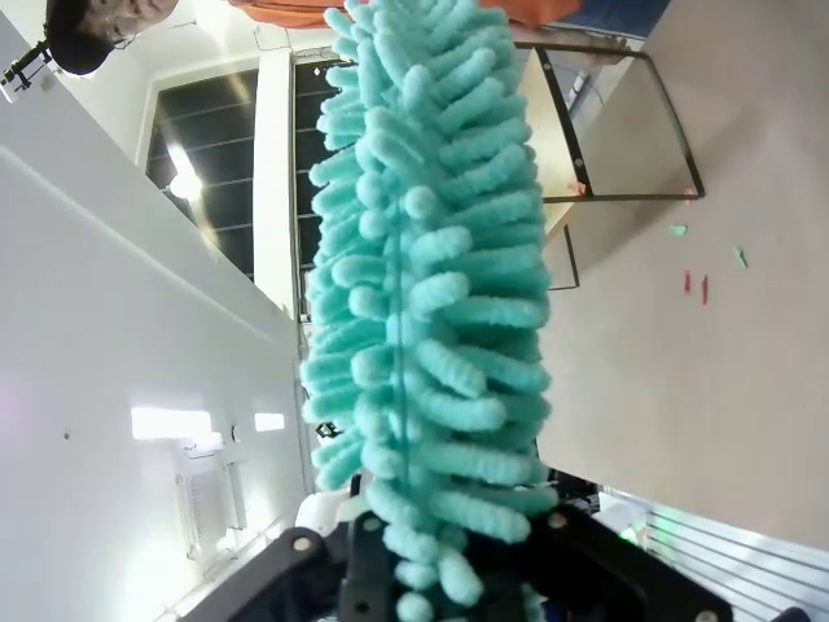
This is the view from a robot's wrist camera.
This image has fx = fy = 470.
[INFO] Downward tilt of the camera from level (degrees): 4
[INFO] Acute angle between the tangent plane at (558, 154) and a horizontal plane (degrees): 2
